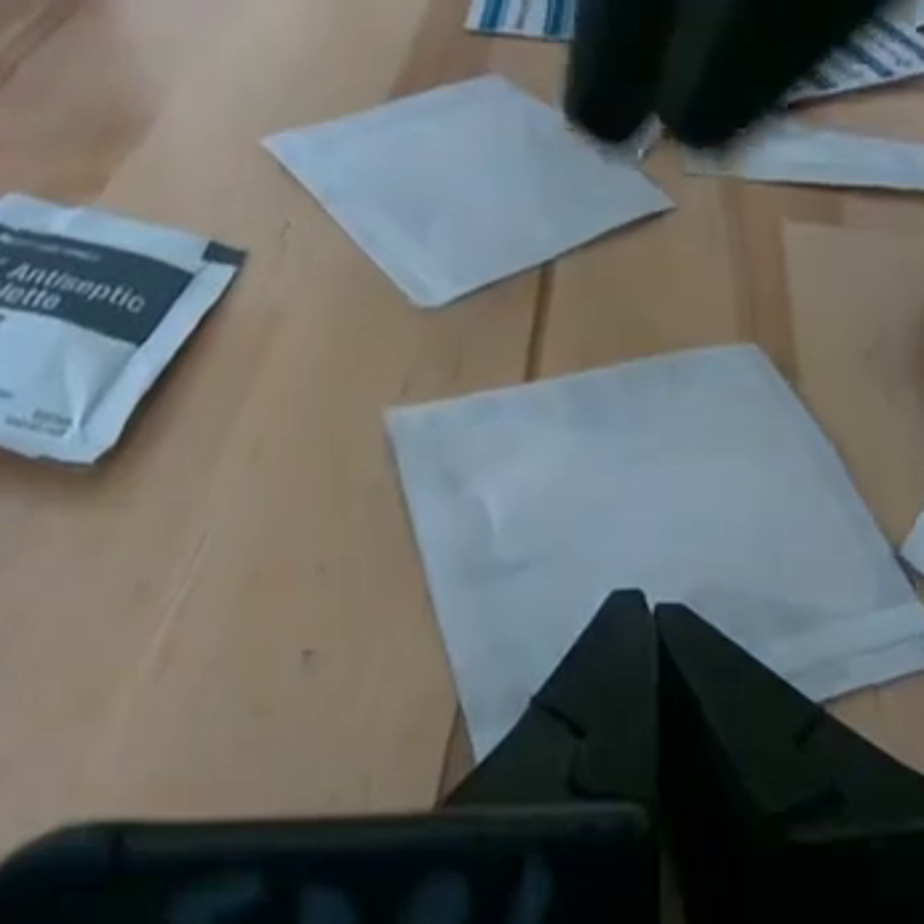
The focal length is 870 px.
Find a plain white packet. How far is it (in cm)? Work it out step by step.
Pixel: (642, 476)
Opposite edges: (431, 589), (863, 503)
Apparent span = sqrt((863 - 431)^2 + (589 - 503)^2) = 440 px
Real span ≈ 6.5 cm
Depth = focal length * real span / apparent span = 870 * 6.5 / 440 = 12.9 cm
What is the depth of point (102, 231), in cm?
15.0
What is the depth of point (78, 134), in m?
0.173
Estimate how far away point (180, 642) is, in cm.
10.8
